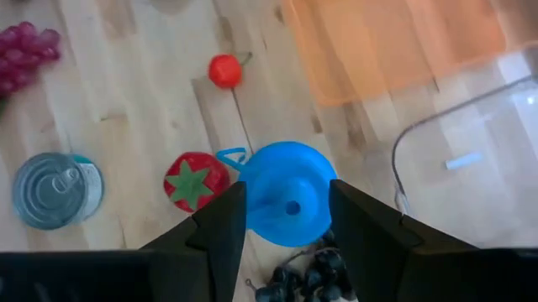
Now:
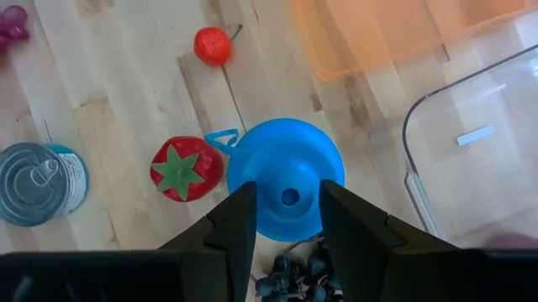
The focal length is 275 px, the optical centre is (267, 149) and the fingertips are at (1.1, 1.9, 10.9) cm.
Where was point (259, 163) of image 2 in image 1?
[266, 180]
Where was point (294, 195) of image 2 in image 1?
[296, 207]
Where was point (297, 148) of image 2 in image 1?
[299, 169]
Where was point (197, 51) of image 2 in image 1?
[211, 76]
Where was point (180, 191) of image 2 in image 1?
[190, 202]
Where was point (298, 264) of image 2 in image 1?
[296, 276]
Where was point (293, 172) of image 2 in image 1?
[296, 188]
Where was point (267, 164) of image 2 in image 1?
[273, 182]
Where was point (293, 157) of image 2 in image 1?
[296, 176]
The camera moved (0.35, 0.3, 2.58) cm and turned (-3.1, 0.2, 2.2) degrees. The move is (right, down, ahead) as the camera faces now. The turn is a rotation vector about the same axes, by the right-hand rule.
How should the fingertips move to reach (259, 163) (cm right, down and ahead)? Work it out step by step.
In image 1: (266, 180)
Lens distortion: small
Corrected for the turn = (266, 180) rotated by (3.1, -0.2, -2.2) degrees = (266, 165)
Parallax in x = 266 - 259 = 7 px, too small to triangulate
Depth ≈ 11.3 cm
Right of the camera = (x - centre x) · depth / focal length = (259 - 267) · 11.3 / 275 = -0.3 cm
Down from the camera = (y - centre y) · depth / focal length = (163 - 149) · 11.3 / 275 = 0.6 cm
Offset = (right, down, depth) - fingertips = (-0.3, 0.6, 11.3) - (1.1, 1.9, 10.9) = (-1.4, -1.3, 0.4) cm
Would closing now pinch that exact spot? maybe
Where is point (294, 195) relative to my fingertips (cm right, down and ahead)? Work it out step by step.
In image 1: (296, 207)
Lens distortion: small
Corrected for the turn = (296, 207) rotated by (3.1, -0.2, -2.2) degrees = (297, 190)
Parallax in y = 190 - 195 = -5 px, too small to triangulate
Depth ≈ 10.9 cm
Right of the camera = (x - centre x) · depth / focal length = (294 - 267) · 10.9 / 275 = 1.1 cm
Down from the camera = (y - centre y) · depth / focal length = (195 - 149) · 10.9 / 275 = 1.8 cm
Offset = (right, down, depth) - fingertips = (1.1, 1.8, 10.9) - (1.1, 1.9, 10.9) = (0.0, -0.1, 0.0) cm
Would closing now pinch that exact spot? yes
